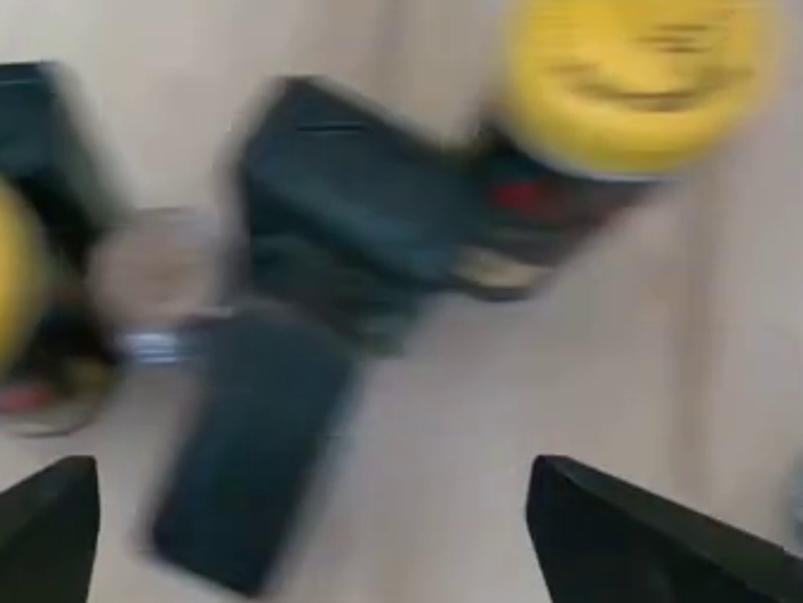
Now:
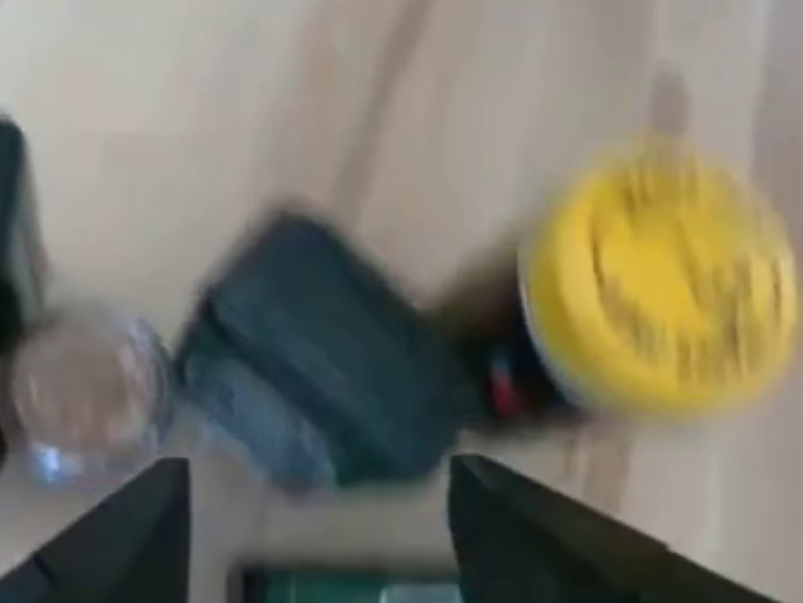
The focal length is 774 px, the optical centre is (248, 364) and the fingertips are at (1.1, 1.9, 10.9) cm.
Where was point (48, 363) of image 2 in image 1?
[122, 258]
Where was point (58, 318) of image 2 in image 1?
[131, 222]
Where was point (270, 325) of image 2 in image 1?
[284, 175]
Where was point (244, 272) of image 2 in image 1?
[257, 140]
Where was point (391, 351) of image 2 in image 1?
[396, 179]
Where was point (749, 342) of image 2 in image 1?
[735, 75]
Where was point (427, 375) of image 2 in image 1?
[436, 194]
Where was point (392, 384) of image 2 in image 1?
[401, 207]
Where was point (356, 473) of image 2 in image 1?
[388, 295]
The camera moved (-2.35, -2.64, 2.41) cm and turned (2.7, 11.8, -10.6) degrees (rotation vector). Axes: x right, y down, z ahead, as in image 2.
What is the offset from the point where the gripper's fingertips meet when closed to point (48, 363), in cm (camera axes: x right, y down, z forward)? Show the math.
Same point in image 1: (122, 258)
Lens distortion: small
With the camera's turn undone = (122, 258) rotated by (-2.7, -11.8, 10.6) degrees = (-28, 253)
Disparity in y = 253 − 363 = -110 px
Pixels from centre = 253 − 364 = -111 px
Depth = (focal length × move down − pixels from centre × move ahead) ÷ disparity = (774 × (-2.64) − (-111) × 2.41) ÷ (-110) = (-2043.36 − (-267.51)) ÷ (-110) = -1775.85 ÷ (-110) = 16.1 cm
Right of the camera = (x − centre x) × depth ÷ focal length = (48 − 248) × 16.1 ÷ 774 = -4.2 cm
Down from the camera = (y − centre y) × depth ÷ focal length = (363 − 364) × 16.1 ÷ 774 = 0.0 cm
Offset = (right, down, depth) − fingertips = (-4.2, 0.0, 16.1) − (1.1, 1.9, 10.9) = (-5.3, -1.9, 5.2) cm
If I closed now, would that point be between the fingertips? no
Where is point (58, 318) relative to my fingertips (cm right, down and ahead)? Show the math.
Same point in image 1: (131, 222)
Lens distortion: small
With the camera's turn undone = (131, 222) rotated by (-2.7, -11.8, 10.6) degrees = (-10, 218)
Disparity in y = 218 − 318 = -100 px
Pixels from centre = 218 − 364 = -146 px
Depth = (focal length × move down − pixels from centre × move ahead) ÷ disparity = (774 × (-2.64) − (-146) × 2.41) ÷ (-100) = (-2043.36 − (-351.86)) ÷ (-100) = -1691.5 ÷ (-100) = 16.9 cm
Right of the camera = (x − centre x) × depth ÷ focal length = (58 − 248) × 16.9 ÷ 774 = -4.1 cm
Down from the camera = (y − centre y) × depth ÷ focal length = (318 − 364) × 16.9 ÷ 774 = -1.0 cm
Offset = (right, down, depth) − fingertips = (-4.1, -1.0, 16.9) − (1.1, 1.9, 10.9) = (-5.2, -2.9, 6.0) cm
If I closed now, would that point be between the fingertips? no
